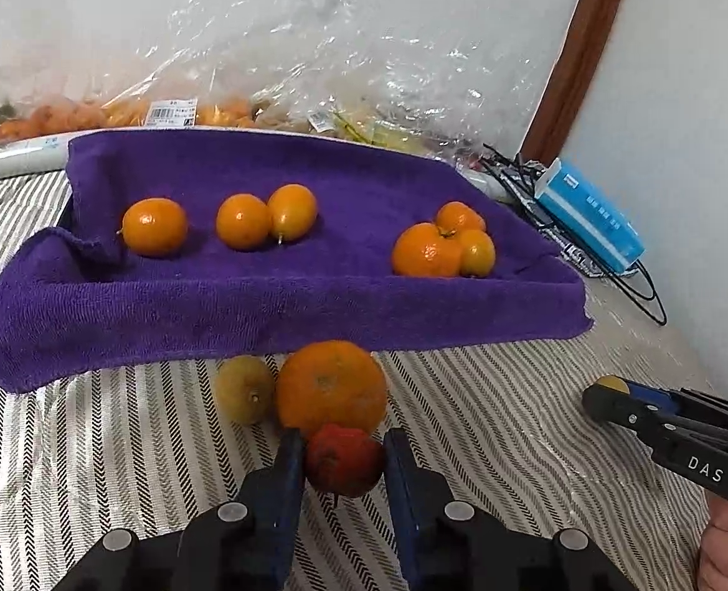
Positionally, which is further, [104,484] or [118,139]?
[118,139]

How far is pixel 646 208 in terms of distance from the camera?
0.512 metres

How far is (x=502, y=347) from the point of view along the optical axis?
230 mm

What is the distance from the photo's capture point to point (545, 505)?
143 millimetres

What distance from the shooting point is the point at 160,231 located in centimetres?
17.6

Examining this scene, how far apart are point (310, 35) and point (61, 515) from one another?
0.476m

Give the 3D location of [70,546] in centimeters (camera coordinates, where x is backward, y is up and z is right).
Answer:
(-7.5, -7.7, -9.4)

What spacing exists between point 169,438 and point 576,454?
202mm

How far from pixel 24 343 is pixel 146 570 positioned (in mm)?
109

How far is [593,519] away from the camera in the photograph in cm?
14.3

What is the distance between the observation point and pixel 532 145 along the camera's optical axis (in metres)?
0.685

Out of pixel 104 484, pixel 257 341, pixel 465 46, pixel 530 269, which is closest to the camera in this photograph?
pixel 104 484

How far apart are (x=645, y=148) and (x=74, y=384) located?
77.7 centimetres

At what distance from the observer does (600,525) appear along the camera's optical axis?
0.141 m

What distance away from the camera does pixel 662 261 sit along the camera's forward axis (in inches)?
19.39

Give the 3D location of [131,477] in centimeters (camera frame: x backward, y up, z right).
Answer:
(-10.3, -6.1, -8.0)

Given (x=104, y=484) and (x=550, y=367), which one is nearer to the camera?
(x=104, y=484)

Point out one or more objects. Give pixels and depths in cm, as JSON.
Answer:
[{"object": "small yellow-green fruit", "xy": [243, 389], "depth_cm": 12.9}, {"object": "purple towel", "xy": [257, 289], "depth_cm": 14.5}, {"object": "small red fruit", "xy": [343, 460], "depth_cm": 10.1}]
